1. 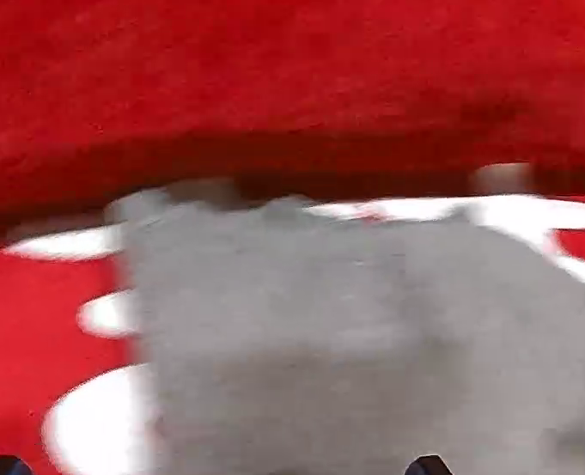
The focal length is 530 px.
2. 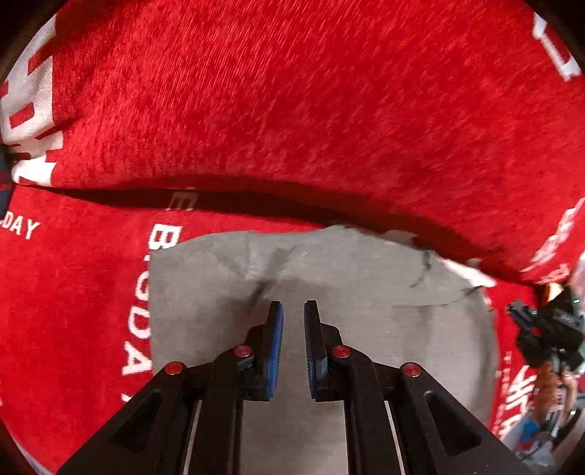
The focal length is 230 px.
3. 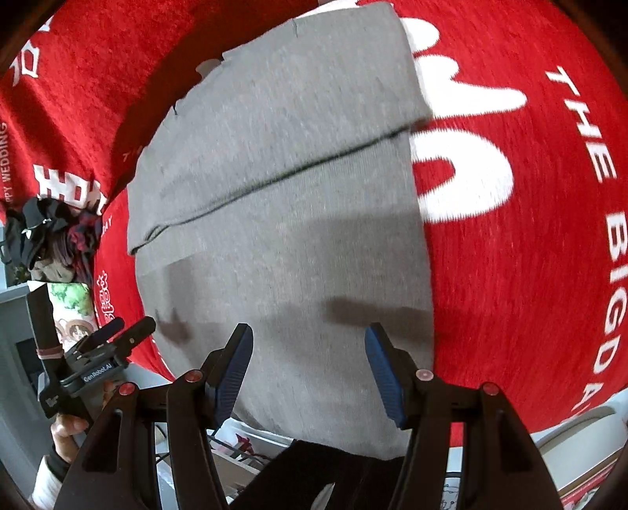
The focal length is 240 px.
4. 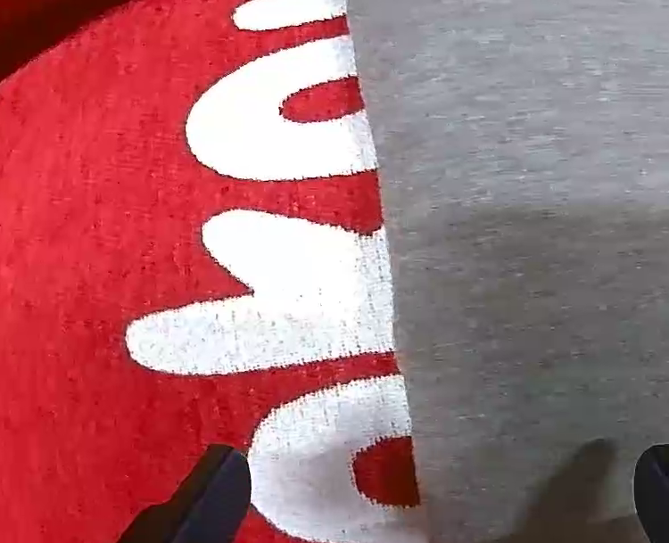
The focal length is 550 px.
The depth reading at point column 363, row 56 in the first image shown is 181 millimetres.
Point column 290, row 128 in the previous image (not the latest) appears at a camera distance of 157 millimetres.
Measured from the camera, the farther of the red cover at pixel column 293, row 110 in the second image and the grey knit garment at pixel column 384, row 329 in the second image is the grey knit garment.
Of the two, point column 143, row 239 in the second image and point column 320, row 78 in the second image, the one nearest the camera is point column 320, row 78 in the second image.
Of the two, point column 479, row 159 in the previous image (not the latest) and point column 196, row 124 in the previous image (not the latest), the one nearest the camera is point column 479, row 159 in the previous image (not the latest).
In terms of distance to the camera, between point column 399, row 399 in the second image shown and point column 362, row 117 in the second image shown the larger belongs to point column 362, row 117 in the second image shown.
